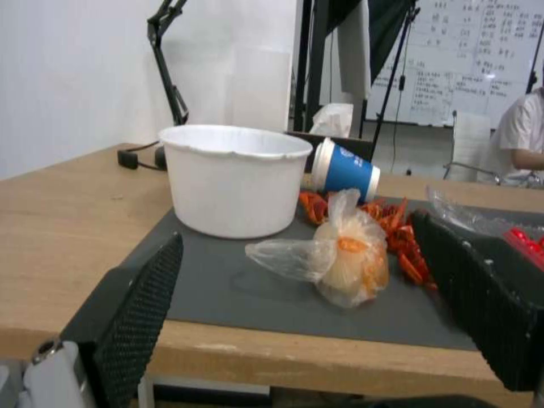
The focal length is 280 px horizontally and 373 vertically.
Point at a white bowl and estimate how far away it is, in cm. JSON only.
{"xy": [235, 176], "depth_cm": 33.8}
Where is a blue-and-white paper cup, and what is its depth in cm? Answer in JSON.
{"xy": [339, 170], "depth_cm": 53.4}
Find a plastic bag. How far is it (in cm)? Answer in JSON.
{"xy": [344, 258], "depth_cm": 26.5}
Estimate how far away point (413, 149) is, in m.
2.71
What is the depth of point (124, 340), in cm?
7.7
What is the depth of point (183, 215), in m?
0.38
